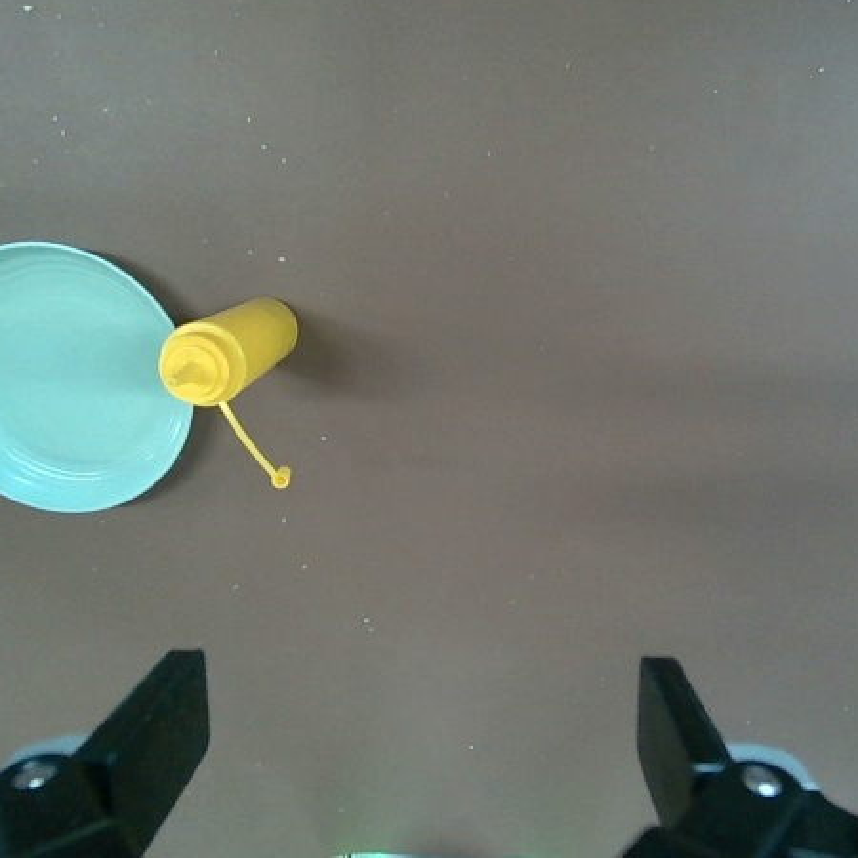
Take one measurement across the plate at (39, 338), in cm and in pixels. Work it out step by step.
Real span: about 19.8 cm
Edges: (17, 244), (79, 511)
Span in the image = sqrt((79 - 17)^2 + (511 - 244)^2) = 274 px
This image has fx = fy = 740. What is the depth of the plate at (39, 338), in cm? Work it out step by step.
Depth = focal length * real span / span in the image = 740 * 19.8 / 274 = 53.5 cm
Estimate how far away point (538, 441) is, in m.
0.564
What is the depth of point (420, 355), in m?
0.546
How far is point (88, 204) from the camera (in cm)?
51.6
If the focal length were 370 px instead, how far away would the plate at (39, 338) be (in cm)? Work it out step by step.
Depth = focal length * real span / span in the image = 370 * 19.8 / 274 = 26.7 cm
